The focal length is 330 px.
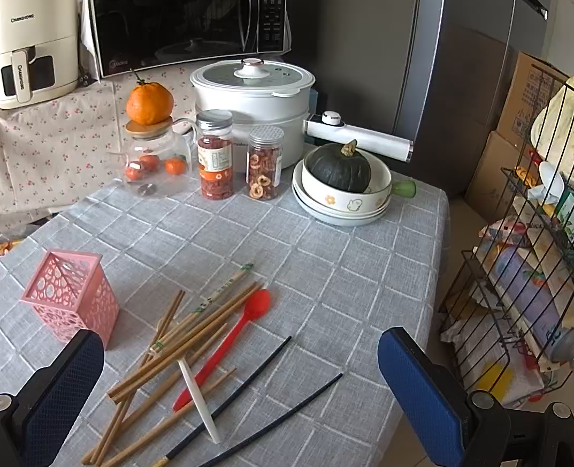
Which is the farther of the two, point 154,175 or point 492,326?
point 154,175

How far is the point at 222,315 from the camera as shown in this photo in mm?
386

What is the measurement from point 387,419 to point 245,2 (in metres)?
0.824

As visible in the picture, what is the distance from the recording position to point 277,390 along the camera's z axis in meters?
0.332

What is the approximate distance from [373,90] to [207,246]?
1.976 ft

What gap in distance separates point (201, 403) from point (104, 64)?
2.133 feet

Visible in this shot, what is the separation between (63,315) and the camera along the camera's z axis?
27.5 centimetres

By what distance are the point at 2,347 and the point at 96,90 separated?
0.576 meters

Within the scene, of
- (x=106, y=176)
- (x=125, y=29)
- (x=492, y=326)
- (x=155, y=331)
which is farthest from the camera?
(x=106, y=176)

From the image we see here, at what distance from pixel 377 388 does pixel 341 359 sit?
0.189ft

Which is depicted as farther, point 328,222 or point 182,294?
point 328,222

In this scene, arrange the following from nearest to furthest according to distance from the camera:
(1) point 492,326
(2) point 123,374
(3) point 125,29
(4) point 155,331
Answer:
(2) point 123,374, (4) point 155,331, (1) point 492,326, (3) point 125,29

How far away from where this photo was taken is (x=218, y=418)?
0.983ft

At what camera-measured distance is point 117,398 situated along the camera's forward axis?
27.4 cm

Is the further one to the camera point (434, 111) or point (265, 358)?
point (434, 111)

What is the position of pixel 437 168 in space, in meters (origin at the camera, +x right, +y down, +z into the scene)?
(0.446, -0.188, 0.887)

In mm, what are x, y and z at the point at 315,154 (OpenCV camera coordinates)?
(48, -127, 523)

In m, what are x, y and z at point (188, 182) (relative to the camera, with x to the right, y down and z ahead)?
(-0.184, -0.097, 0.594)

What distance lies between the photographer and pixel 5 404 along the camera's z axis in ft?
0.168

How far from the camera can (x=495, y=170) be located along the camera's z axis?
964 millimetres

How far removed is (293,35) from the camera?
0.936m

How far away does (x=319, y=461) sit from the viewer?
0.901 feet

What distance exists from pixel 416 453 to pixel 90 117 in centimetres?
99.7
